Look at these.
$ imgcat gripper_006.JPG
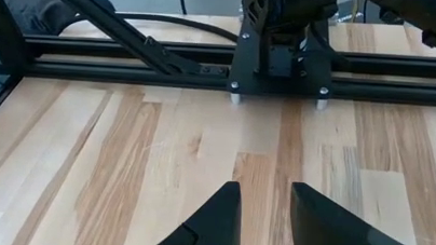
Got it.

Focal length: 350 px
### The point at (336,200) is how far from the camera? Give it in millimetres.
about 338 mm

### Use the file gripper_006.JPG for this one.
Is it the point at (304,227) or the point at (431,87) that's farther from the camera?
the point at (431,87)

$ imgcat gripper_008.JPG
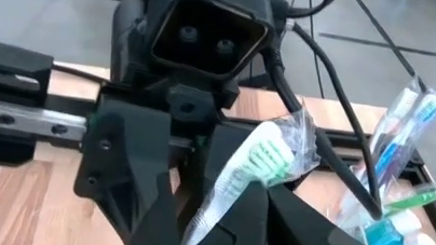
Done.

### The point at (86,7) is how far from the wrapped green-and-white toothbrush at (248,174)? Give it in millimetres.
about 2689 mm

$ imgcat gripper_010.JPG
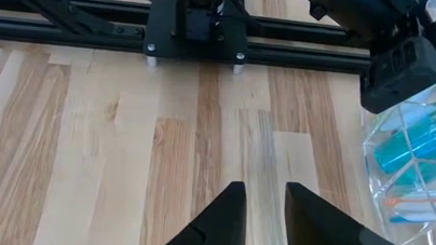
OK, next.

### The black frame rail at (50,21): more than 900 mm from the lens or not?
no

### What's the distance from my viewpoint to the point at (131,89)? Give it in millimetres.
about 411 mm

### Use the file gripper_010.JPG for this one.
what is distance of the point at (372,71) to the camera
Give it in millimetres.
about 257 mm

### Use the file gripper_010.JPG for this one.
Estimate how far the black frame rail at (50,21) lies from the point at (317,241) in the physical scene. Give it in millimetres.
about 427 mm

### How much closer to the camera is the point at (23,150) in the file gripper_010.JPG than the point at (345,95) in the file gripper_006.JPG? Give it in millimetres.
82 mm

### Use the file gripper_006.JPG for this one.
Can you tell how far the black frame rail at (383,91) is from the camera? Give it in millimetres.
about 419 mm

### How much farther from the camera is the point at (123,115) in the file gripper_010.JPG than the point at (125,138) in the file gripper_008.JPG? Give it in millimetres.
249 mm

